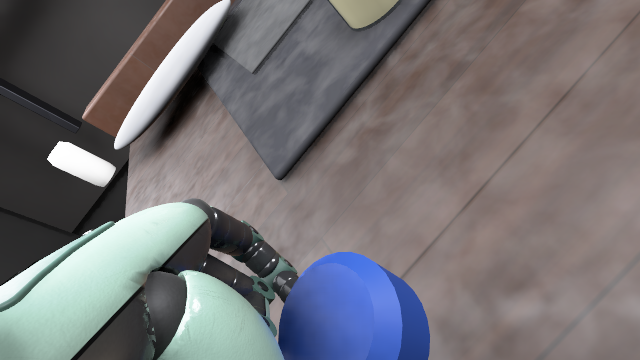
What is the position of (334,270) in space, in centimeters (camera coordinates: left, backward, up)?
(-0.5, -12.3, -3.2)

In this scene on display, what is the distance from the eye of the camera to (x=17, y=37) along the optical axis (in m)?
1.781

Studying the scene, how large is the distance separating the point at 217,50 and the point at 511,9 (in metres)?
0.759

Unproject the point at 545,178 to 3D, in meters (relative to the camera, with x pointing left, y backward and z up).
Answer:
(-0.139, -0.218, 0.001)

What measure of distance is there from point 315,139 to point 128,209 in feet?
1.920

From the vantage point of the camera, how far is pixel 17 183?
6.767ft

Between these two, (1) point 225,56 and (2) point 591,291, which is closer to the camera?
(2) point 591,291

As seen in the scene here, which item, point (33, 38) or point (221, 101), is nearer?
point (221, 101)

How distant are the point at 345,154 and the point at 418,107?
85 millimetres

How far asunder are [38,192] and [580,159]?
267.2 cm

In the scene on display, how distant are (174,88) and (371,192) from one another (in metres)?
0.628

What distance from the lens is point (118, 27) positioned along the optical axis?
76.10 inches

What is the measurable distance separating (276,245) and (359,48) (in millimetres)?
249

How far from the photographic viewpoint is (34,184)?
2.101 m

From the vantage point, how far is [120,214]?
8.110ft

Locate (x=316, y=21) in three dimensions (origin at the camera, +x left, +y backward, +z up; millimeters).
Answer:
(5, -552, 249)

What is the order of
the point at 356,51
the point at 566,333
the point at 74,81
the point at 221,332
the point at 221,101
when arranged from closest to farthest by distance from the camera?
the point at 221,332, the point at 566,333, the point at 356,51, the point at 221,101, the point at 74,81

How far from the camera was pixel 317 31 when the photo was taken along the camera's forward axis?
530mm

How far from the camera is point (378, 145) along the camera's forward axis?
33.6 cm

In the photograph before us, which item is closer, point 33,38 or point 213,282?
point 213,282

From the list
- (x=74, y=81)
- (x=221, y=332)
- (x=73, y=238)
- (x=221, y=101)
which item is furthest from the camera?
(x=73, y=238)

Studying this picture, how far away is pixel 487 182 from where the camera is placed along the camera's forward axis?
24.2cm

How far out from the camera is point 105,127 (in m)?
1.100
